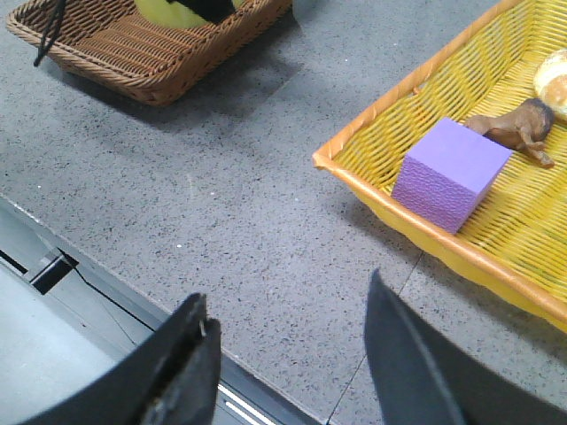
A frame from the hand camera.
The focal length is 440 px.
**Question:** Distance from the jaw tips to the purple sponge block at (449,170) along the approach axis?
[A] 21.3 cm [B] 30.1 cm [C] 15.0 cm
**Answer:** [A] 21.3 cm

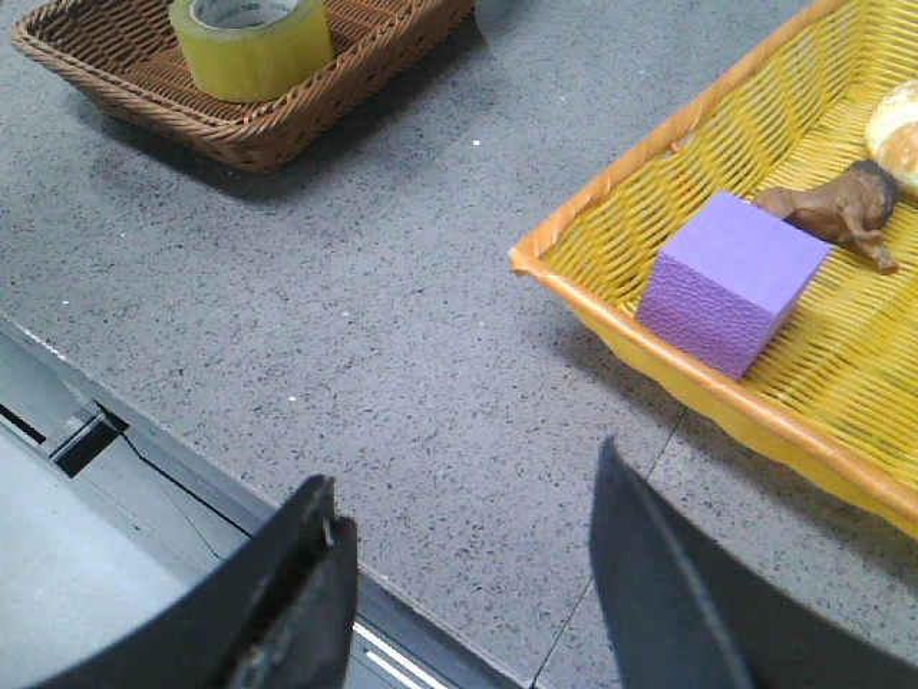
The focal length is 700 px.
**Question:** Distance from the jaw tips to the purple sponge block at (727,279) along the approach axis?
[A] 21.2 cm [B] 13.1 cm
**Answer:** [A] 21.2 cm

